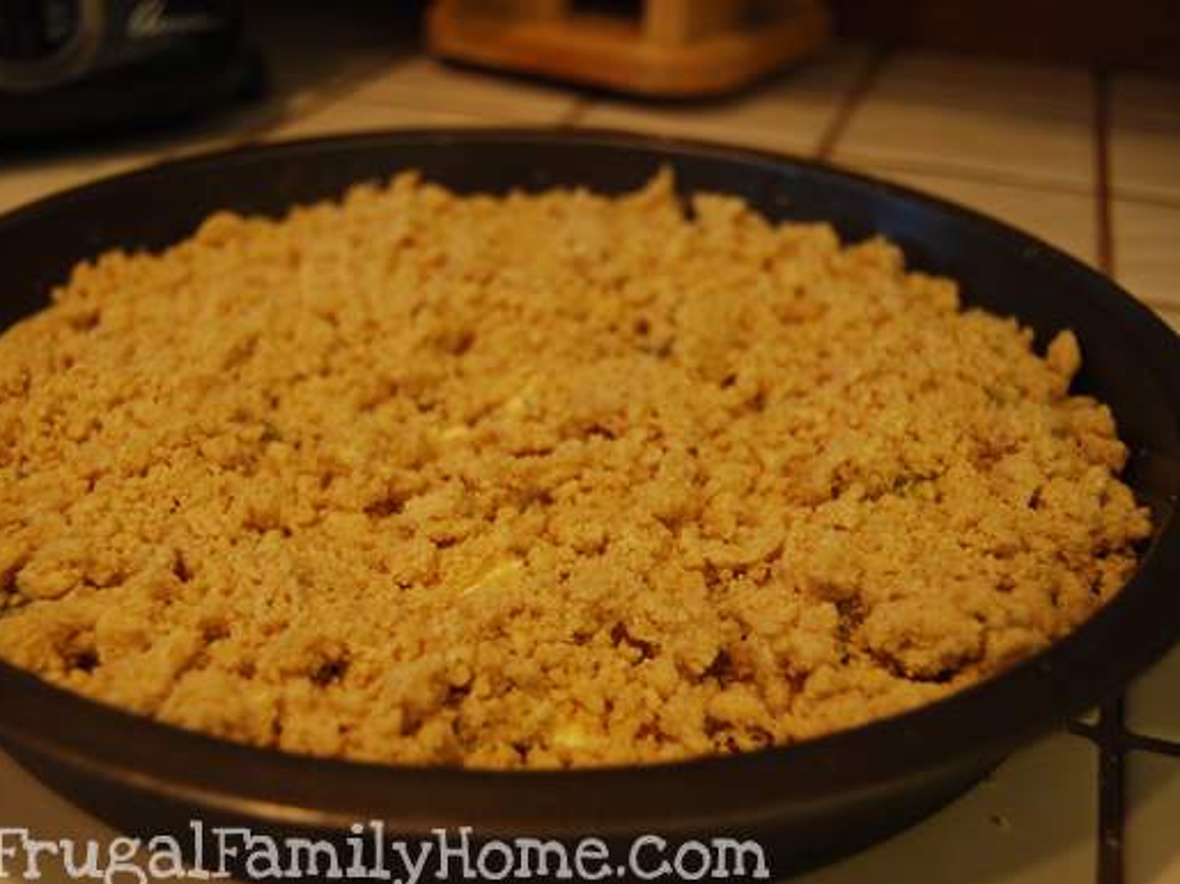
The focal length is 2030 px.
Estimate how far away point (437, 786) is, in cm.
42.9
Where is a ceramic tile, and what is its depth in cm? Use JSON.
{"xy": [749, 109], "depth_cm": 75.6}
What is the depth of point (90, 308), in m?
0.585
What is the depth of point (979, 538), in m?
0.506
